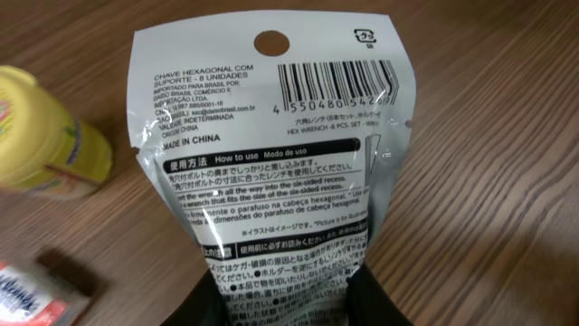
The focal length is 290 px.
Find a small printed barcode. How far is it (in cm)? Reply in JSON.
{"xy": [345, 81], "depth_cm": 7.4}
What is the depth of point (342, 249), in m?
0.073
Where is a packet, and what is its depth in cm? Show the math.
Position in the image: (270, 135)
Opposite edges: (143, 168), (399, 168)
Span in pixels = 399 - 143 = 256 px
True span ≈ 6.4 cm
Distance from the camera = focal length · true span / span in pixels = 290 · 6.4 / 256 = 7.2 cm
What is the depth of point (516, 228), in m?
0.274
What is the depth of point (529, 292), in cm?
26.2
